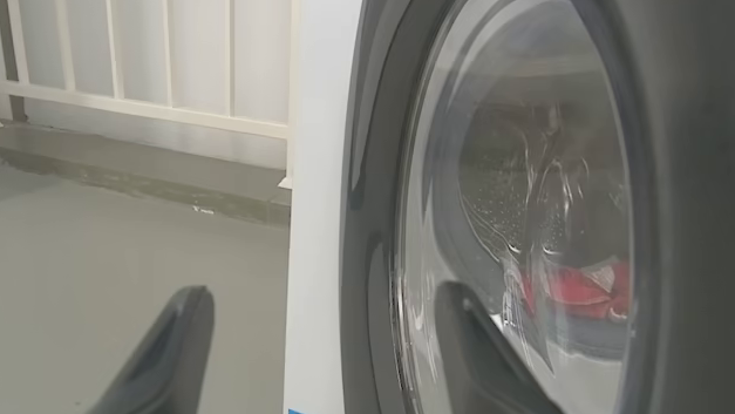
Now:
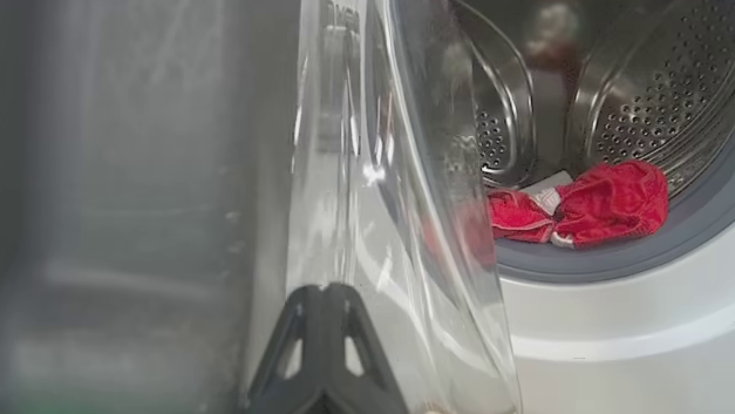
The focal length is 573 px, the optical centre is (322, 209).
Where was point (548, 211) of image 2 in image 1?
[605, 288]
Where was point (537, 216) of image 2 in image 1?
[594, 292]
